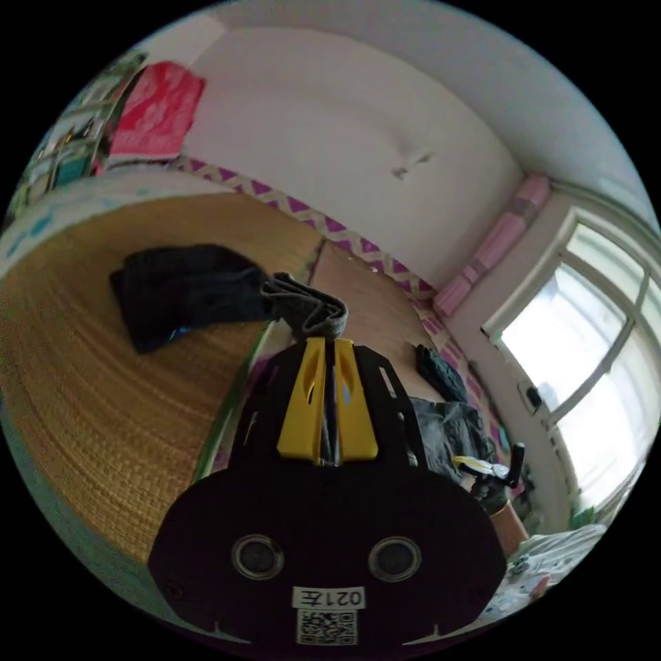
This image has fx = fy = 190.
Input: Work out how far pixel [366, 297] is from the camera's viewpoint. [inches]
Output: about 42.6in
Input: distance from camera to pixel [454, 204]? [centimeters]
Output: about 141.5cm
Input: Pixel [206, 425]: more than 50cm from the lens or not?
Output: no
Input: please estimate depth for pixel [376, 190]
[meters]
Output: about 1.438m
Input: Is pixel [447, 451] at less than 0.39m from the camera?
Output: no
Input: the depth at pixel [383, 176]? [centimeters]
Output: about 135.0cm
